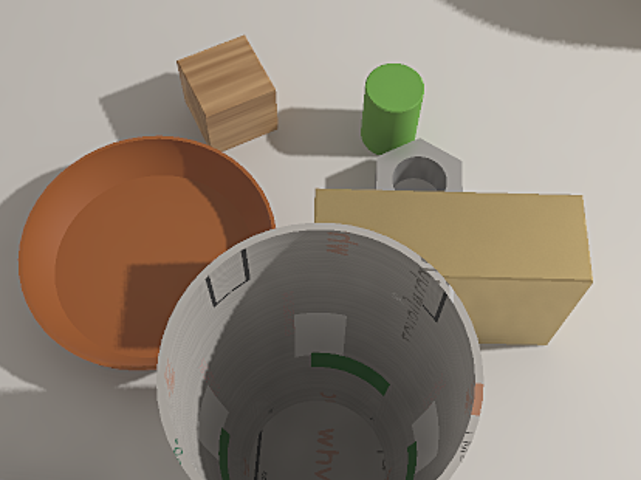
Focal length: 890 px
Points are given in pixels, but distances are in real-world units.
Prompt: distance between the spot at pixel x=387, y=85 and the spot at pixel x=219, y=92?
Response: approx. 0.08 m

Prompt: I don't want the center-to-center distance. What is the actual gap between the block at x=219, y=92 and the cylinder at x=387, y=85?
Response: approx. 0.04 m

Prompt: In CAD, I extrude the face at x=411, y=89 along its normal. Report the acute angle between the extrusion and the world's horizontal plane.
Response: approx. 90°

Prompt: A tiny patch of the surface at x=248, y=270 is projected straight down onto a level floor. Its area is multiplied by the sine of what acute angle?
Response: approx. 0°

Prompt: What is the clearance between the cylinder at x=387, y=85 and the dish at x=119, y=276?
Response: approx. 0.06 m

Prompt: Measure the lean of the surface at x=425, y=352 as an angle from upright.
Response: approx. 2°

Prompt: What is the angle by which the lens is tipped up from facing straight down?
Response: approx. 25°

